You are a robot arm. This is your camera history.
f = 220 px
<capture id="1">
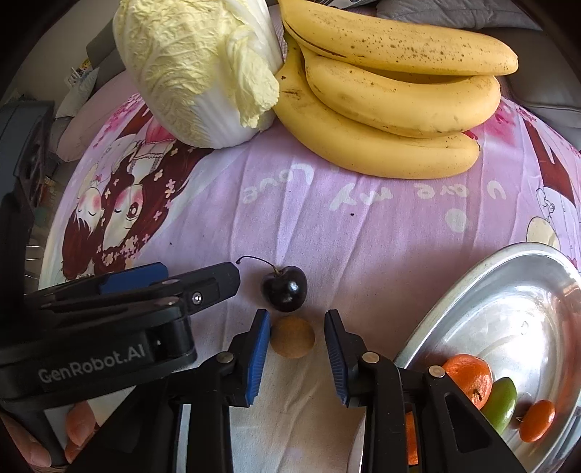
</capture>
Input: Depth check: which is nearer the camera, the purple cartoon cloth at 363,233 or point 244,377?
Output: Of the purple cartoon cloth at 363,233 and point 244,377, the camera is closer to point 244,377.
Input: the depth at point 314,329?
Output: Point 314,329 is at a depth of 13.3 cm.
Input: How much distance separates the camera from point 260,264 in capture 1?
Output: The distance between the lens and point 260,264 in capture 1 is 14.9 cm.
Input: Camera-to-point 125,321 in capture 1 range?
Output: Along the camera's viewing axis, point 125,321 in capture 1 is 4.8 cm out.
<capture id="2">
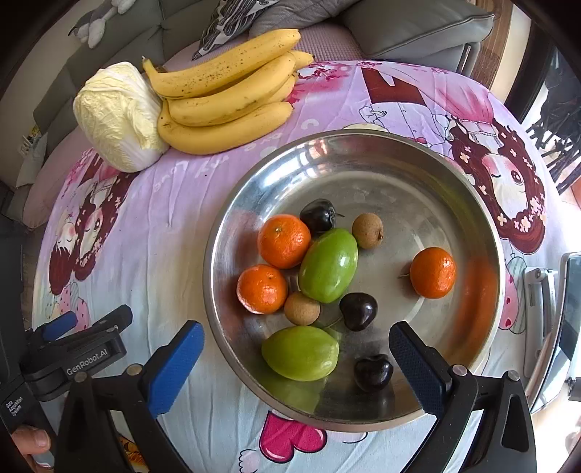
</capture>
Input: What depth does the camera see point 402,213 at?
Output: The depth of point 402,213 is 17.8 cm.
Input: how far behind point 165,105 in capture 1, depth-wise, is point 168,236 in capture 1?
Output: Subtracting the depth of point 165,105 in capture 1 from that of point 168,236 in capture 1 gives 6.7 cm.
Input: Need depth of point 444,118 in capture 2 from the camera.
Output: From the look of it, point 444,118 in capture 2 is 19.8 cm from the camera.
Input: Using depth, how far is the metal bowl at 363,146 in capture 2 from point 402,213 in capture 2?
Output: A straight line from the metal bowl at 363,146 in capture 2 to point 402,213 in capture 2 would be 7.0 cm long.
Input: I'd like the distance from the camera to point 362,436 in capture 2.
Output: The distance between the camera and point 362,436 in capture 2 comes out to 12.6 cm.
